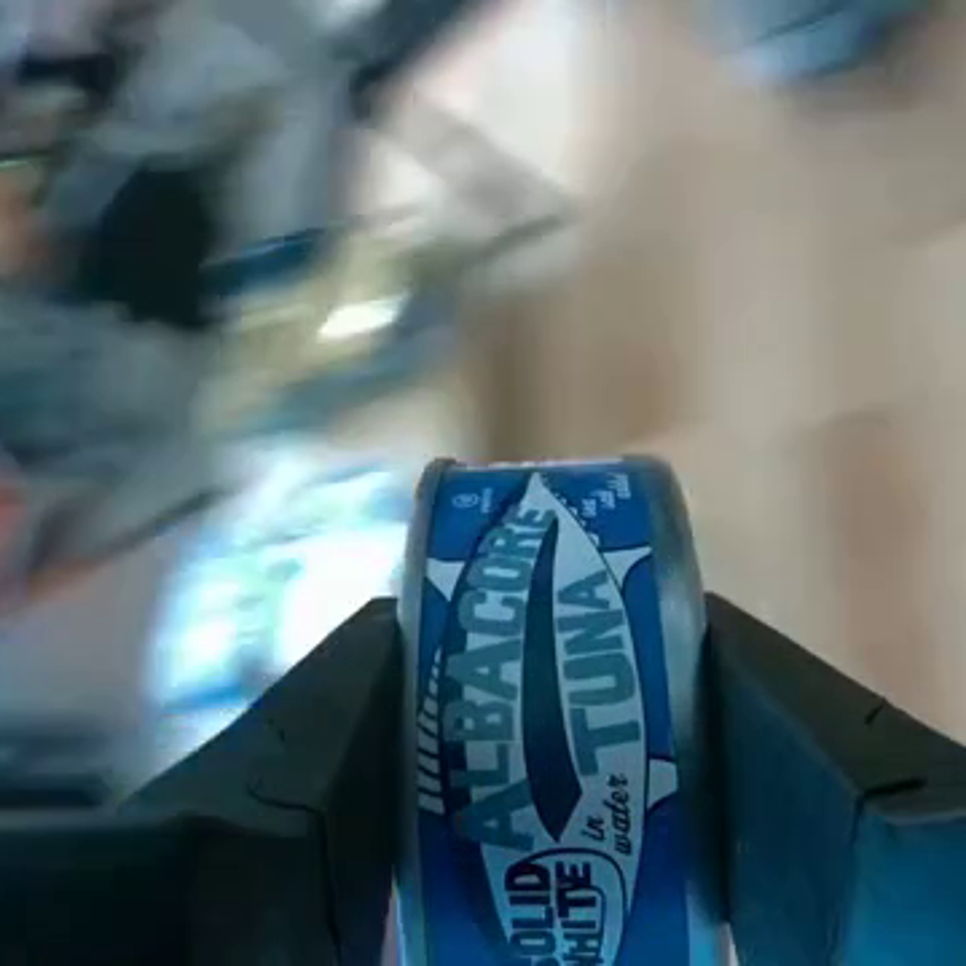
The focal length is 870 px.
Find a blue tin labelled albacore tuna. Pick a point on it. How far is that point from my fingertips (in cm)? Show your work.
Where the fingertips would meet: at (542, 643), depth ≈ 11.0 cm
Blue tin labelled albacore tuna: at (554, 870), depth ≈ 8.2 cm
Forward = object depth - fingertip depth = 8.2 - 11.0 = -2.8 cm
Right of the fingertips ≈ -0.1 cm
Down from the fingertips ≈ 1.7 cm
Straight-line distance = √(forward² + right² + down²) = √((-2.8)² + (-0.1)² + 1.7²) = 3.3 cm
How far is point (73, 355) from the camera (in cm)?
335.3
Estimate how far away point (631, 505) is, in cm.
9.4
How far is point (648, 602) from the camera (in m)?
0.088
